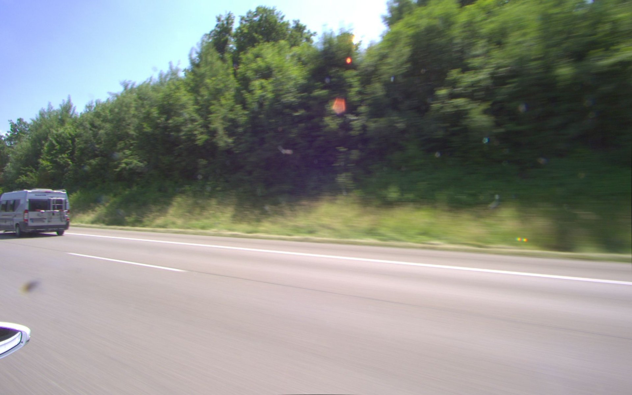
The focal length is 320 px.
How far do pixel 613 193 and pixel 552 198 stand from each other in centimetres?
202

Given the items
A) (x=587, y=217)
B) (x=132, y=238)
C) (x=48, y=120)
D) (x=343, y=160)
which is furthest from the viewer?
(x=48, y=120)

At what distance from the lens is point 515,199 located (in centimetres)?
1509

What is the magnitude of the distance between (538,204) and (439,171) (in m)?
6.21

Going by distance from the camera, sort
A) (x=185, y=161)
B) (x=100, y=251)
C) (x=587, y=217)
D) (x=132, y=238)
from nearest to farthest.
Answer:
1. (x=100, y=251)
2. (x=587, y=217)
3. (x=132, y=238)
4. (x=185, y=161)

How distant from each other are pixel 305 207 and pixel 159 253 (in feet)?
34.6

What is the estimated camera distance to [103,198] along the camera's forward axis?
3648 cm

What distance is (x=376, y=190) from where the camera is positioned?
19.3 m

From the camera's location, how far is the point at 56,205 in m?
17.3

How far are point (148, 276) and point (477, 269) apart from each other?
7.67 meters

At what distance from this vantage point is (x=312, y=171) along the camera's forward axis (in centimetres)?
2346

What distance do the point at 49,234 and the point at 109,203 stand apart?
58.7 feet

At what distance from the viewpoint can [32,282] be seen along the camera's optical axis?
6470mm

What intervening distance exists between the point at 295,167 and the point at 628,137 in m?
18.8

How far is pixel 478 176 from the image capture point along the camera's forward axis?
56.9ft

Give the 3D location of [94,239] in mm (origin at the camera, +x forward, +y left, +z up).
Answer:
(15241, 10481, -1624)

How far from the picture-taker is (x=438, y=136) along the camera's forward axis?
61.1 feet

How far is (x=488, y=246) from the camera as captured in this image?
500 inches

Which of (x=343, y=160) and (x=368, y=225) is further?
(x=343, y=160)

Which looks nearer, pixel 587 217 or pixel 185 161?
pixel 587 217

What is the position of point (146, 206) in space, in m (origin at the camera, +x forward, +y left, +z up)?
(29.70, 15.64, -0.28)

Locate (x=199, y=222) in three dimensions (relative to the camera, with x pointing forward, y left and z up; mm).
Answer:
(22778, 8203, -1282)

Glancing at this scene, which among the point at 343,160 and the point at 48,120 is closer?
the point at 343,160
